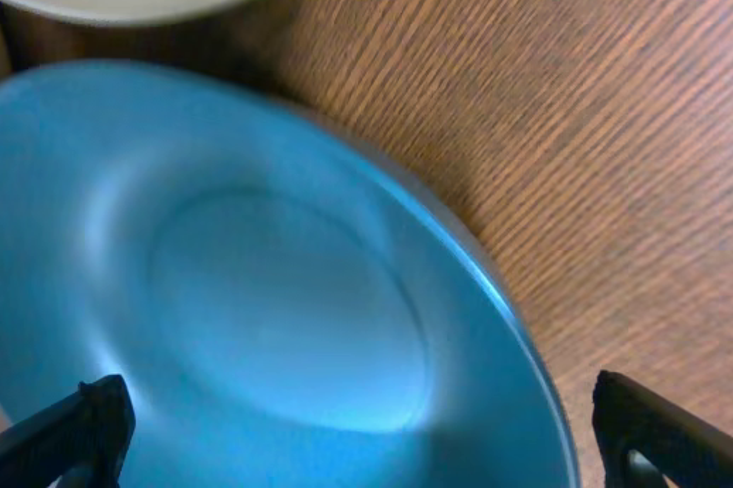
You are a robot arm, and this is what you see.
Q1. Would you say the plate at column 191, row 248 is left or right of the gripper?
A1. Left.

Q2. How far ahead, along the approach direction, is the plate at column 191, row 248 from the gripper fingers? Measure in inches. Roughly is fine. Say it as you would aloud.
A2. Three inches.

